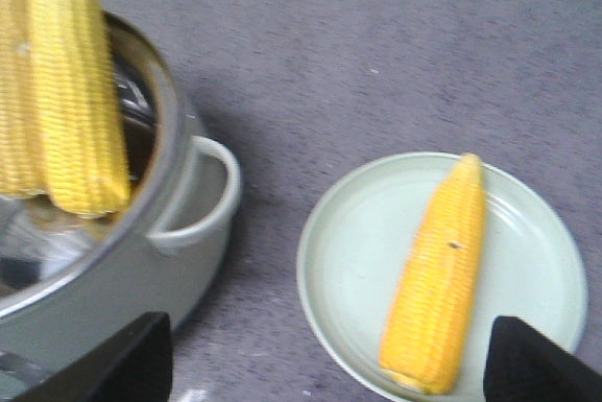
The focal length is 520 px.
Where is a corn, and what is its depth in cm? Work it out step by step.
Pixel: (423, 343)
Edge pixels: (406, 264), (476, 279)
Span in pixels = √((476 − 406)² + (279 − 264)²) = 72 px
Real span ≈ 4.6 cm
Distance = focal length × real span / span in pixels = 520 × 4.6 / 72 = 33.2 cm
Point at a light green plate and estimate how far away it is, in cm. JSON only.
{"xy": [360, 229], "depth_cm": 39.9}
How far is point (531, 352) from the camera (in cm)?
10.0
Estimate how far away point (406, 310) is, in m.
0.329
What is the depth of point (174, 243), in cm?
28.0
